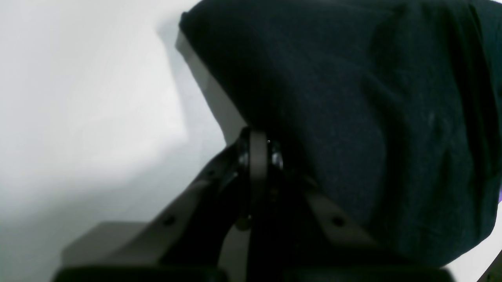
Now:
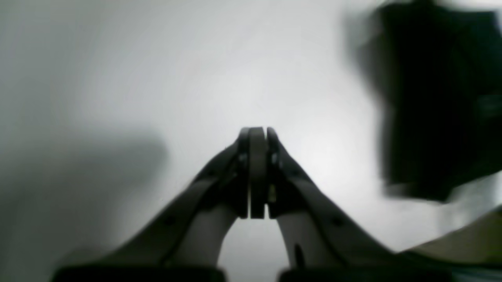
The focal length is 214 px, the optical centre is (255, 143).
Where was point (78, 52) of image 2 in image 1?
out of view
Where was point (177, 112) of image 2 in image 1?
out of view
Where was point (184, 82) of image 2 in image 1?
out of view
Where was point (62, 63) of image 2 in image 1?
out of view
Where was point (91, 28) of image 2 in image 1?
out of view
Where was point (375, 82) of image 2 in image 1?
[379, 101]
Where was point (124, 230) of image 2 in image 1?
out of view
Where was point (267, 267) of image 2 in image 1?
out of view
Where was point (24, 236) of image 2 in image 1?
out of view
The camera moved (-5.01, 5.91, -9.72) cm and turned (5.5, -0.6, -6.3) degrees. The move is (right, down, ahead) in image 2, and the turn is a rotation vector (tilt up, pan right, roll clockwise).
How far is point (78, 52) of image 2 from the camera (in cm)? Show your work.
In image 1: out of view, so can't triangulate
Depth ≈ 15.9 cm
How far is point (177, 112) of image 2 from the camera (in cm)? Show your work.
In image 1: out of view, so can't triangulate
Depth ≈ 17.1 cm
